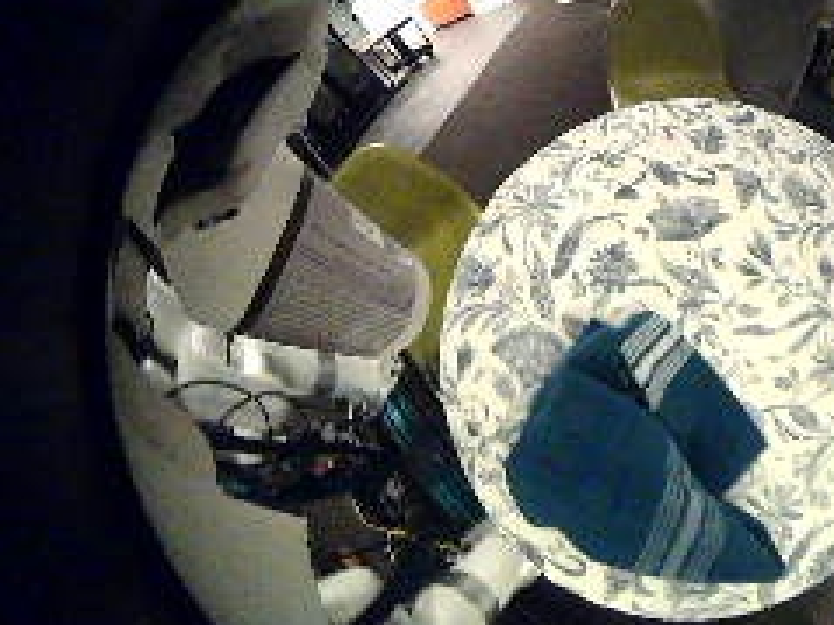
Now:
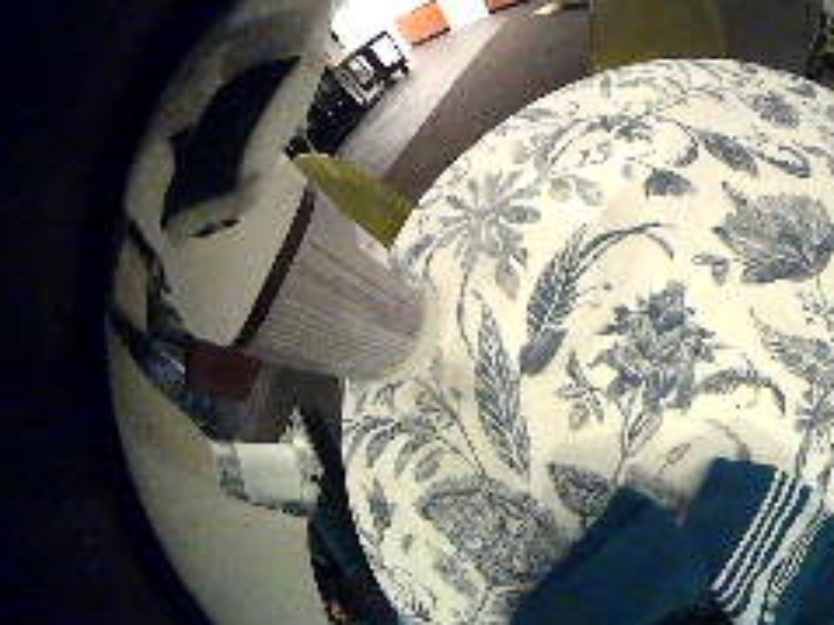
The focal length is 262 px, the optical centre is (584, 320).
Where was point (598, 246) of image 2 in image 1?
[590, 223]
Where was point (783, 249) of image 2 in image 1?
[681, 225]
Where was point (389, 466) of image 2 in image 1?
[476, 329]
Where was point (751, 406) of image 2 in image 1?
[653, 294]
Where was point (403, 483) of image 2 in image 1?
[483, 337]
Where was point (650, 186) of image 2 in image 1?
[618, 194]
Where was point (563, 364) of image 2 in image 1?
[570, 274]
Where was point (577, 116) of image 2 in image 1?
[584, 152]
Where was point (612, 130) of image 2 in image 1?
[603, 161]
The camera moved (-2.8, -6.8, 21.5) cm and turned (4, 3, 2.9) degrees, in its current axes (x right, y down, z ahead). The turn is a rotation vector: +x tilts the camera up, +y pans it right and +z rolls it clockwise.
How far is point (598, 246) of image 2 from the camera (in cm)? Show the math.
Same point in image 1: (590, 223)
Lens distortion: small
Without the rotation = (590, 223) rotated by (-4, -3, -2.9) degrees = (572, 243)
Shift in x = 572 − 598 = -26 px
Pixels from centre = 572 − 584 = -12 px
Depth = (focal length × move right − pixels from centre × move ahead) / shift = (262 × (-2.8) − (-12) × 21.5) / (-26) = (-733.6 − (-258)) / (-26) = -475.6 / (-26) = 18.3 cm
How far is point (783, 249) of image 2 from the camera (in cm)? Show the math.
Same point in image 1: (681, 225)
Lens distortion: too large to triangulate
Estimated depth ≈ 16.0 cm
